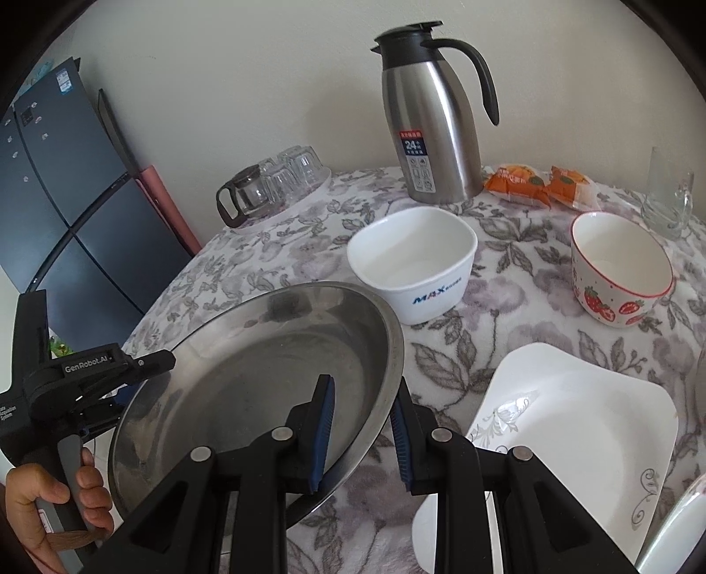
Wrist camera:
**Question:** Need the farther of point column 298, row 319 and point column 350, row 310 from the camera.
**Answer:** The farther one is point column 298, row 319.

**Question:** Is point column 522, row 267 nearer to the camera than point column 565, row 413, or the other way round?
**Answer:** Point column 565, row 413 is the nearer one.

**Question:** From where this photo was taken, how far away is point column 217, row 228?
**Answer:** The camera is 46.2 inches from point column 217, row 228.

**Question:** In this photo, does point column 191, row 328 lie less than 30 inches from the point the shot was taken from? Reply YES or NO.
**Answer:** YES

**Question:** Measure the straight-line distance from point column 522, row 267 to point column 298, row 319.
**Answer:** ~9.0 inches

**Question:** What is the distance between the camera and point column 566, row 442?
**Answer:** That's 5.1 inches.

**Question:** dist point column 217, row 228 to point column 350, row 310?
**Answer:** That's roughly 50.0 inches.

